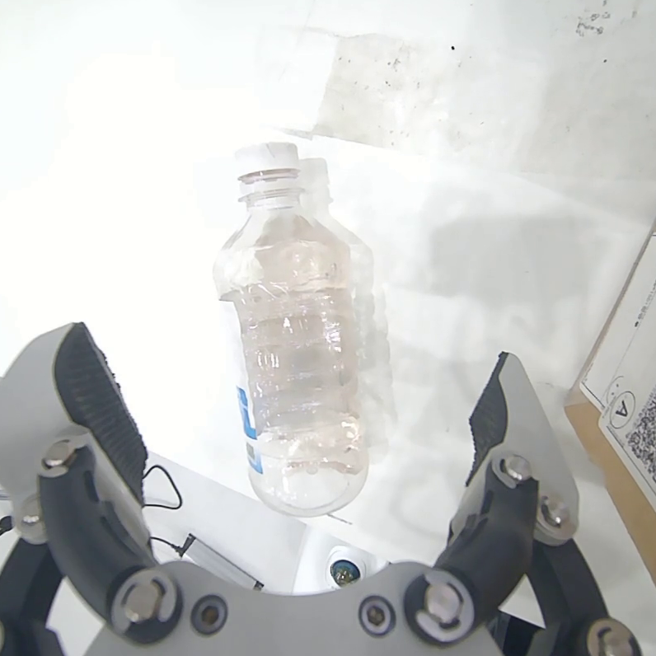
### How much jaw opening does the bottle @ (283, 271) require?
Probably around 6.1 cm.

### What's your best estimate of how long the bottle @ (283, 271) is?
It comes to about 17.7 cm.

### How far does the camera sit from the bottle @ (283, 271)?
About 17.0 cm from the camera.

